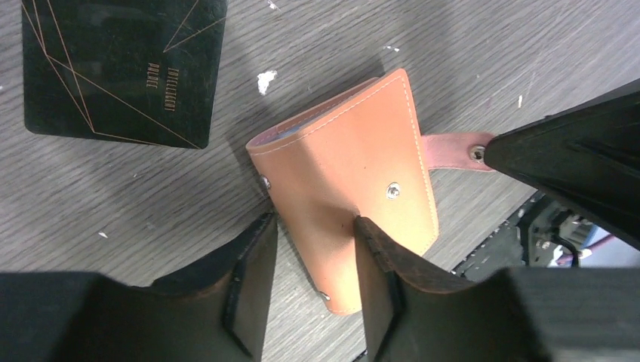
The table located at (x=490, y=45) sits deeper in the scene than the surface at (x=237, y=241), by 83 millimeters.
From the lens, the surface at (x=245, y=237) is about 111 millimeters away.
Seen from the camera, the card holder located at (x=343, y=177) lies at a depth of 137 millimeters.
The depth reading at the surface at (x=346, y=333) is 210 millimeters.
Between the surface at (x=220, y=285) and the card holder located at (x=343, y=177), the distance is 79 millimeters.
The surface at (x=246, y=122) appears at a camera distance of 131 millimeters.
